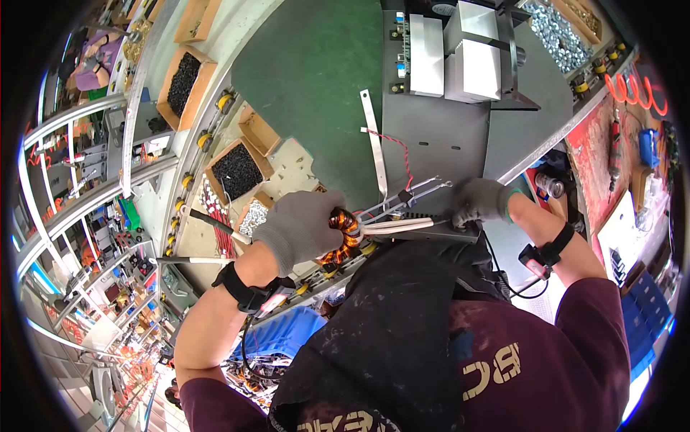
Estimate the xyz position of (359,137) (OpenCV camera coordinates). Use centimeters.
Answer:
(1.6, -16.1, 40.6)

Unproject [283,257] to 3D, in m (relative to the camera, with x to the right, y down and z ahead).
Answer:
(-0.071, 0.038, 0.221)

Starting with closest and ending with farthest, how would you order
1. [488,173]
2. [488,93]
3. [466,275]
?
1. [488,93]
2. [466,275]
3. [488,173]

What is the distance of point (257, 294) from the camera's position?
219 millimetres

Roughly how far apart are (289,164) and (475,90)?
1.599ft

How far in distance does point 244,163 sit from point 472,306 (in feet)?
2.098

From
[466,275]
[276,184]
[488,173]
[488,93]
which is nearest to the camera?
[488,93]

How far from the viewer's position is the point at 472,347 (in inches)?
5.34

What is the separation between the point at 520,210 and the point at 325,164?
0.375 metres

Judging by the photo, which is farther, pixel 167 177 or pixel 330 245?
pixel 167 177

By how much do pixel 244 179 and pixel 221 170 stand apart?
0.093 m

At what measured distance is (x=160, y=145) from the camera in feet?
1.626

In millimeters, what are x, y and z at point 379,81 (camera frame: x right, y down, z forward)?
(52, -254, 345)

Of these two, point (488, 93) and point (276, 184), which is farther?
point (276, 184)

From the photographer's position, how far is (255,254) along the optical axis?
0.718 ft

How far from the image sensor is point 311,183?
57.0cm

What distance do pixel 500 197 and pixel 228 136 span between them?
697 millimetres

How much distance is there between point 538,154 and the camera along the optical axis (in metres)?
0.323

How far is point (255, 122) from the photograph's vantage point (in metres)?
0.525

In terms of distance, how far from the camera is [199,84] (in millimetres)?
388

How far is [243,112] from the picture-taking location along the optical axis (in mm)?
494

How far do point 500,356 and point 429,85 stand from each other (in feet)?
1.082

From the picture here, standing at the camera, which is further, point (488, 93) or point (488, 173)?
point (488, 173)
